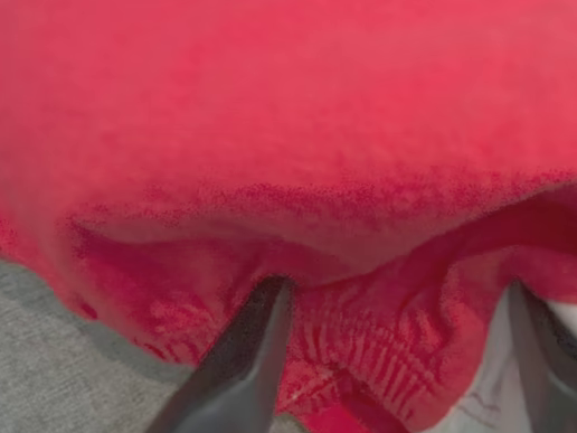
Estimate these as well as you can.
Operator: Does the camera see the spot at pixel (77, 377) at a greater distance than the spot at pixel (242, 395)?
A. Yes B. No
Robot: A
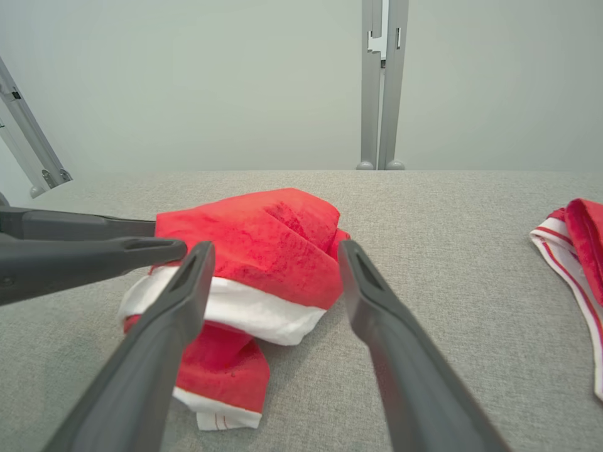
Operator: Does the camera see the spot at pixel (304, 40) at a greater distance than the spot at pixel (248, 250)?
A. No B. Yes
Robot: B
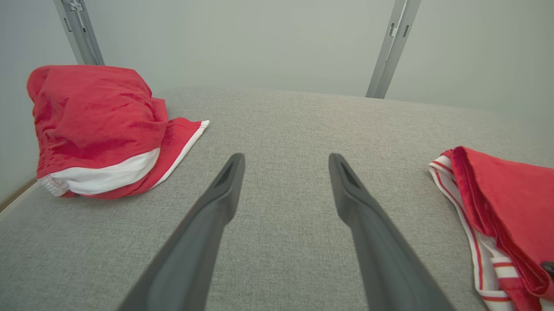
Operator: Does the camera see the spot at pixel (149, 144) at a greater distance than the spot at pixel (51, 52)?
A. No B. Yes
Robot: A
